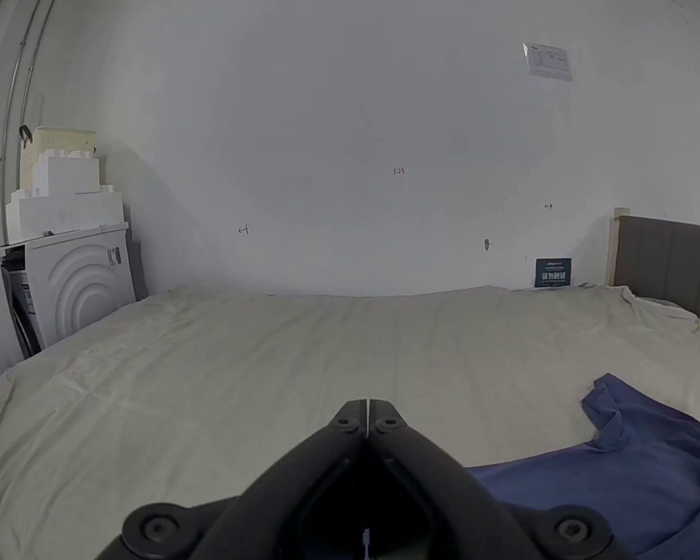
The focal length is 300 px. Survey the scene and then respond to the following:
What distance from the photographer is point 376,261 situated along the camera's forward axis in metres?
1.149

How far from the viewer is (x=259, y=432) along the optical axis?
414 mm

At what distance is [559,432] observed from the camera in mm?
345

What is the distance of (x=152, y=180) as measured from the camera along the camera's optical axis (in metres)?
1.202

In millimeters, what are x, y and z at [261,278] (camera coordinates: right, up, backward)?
(-372, 7, -1233)

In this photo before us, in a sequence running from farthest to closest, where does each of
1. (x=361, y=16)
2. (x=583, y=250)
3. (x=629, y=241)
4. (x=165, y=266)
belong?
(x=165, y=266) → (x=583, y=250) → (x=361, y=16) → (x=629, y=241)

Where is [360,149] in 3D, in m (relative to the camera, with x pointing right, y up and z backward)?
(0.037, 0.484, -1.059)

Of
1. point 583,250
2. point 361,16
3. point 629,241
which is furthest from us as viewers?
point 583,250

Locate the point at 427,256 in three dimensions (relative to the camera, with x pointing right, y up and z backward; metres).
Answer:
(0.294, 0.090, -1.119)

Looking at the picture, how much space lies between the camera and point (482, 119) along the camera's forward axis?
37.98 inches

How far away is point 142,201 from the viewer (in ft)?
4.058

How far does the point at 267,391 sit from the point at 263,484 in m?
0.498

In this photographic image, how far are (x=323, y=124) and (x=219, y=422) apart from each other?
1.036 metres

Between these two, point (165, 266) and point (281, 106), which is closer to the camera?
point (281, 106)

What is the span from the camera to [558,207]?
3.263 ft

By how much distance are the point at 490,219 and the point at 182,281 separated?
1.366 metres

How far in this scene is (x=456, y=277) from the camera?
112.1 centimetres

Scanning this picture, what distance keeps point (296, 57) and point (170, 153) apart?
27.58 inches

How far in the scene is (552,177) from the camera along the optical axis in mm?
972

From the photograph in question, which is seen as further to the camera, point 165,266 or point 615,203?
point 165,266

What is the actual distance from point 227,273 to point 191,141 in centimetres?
61.4

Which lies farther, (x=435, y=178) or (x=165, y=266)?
(x=165, y=266)

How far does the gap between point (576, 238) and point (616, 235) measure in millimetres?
182
